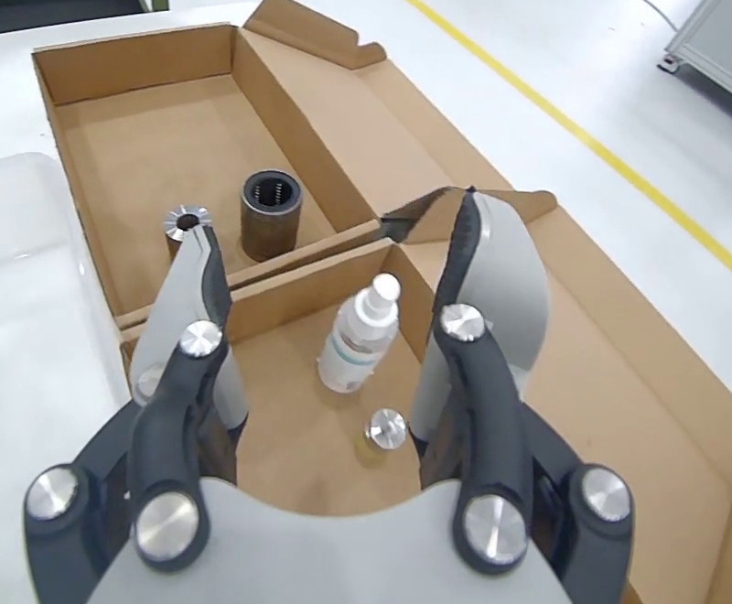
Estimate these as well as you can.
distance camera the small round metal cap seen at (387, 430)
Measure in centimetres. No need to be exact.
Around 30 cm.
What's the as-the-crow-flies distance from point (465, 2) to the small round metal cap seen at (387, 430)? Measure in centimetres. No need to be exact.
Around 258 cm.
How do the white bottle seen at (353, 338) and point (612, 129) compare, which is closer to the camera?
The white bottle seen at (353, 338).
